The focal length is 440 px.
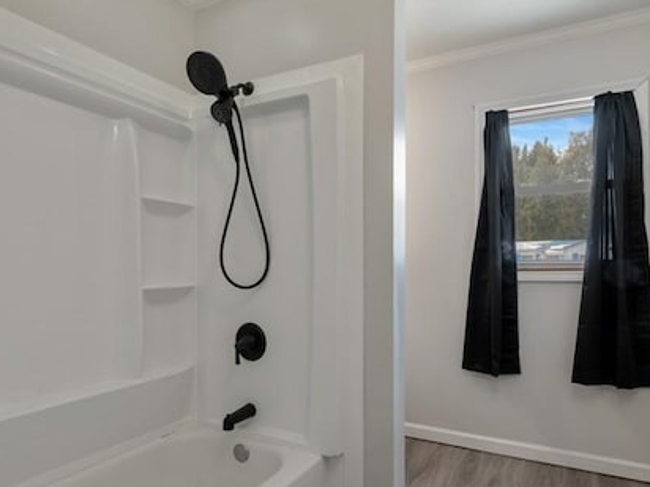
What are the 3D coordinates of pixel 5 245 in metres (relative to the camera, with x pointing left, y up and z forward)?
(1.04, -0.01, 1.43)

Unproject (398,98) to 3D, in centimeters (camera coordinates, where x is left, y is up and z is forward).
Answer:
(-28, 55, 174)

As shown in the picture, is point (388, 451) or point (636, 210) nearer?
point (388, 451)

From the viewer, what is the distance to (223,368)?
6.53 ft

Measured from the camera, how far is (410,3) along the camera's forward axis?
91.3 inches

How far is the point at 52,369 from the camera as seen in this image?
1.53m

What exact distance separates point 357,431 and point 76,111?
1610 mm

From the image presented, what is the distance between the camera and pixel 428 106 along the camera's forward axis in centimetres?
292

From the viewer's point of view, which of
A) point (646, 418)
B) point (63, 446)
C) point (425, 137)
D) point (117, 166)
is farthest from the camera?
point (425, 137)

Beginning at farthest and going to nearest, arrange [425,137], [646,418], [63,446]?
[425,137], [646,418], [63,446]

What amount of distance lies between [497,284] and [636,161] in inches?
36.7

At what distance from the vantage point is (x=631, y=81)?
94.1 inches

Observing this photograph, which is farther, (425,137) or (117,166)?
(425,137)

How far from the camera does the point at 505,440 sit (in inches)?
101

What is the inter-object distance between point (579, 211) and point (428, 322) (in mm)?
1092

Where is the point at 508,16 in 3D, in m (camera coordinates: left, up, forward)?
(-0.97, 1.20, 2.42)

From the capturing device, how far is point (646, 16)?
92.7 inches

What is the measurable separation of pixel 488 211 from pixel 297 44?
4.74ft

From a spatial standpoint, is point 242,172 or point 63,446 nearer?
point 63,446

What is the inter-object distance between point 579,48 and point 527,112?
0.40m

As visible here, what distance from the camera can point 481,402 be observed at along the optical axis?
2.64 meters

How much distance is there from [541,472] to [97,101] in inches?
110

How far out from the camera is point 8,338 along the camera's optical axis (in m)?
1.42
